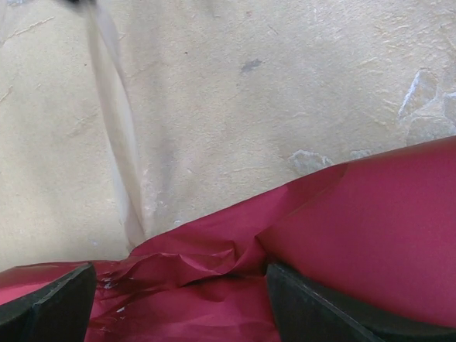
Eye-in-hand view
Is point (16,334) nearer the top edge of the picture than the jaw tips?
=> no
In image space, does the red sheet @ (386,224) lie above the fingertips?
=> yes
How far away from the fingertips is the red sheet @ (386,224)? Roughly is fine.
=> 8 cm
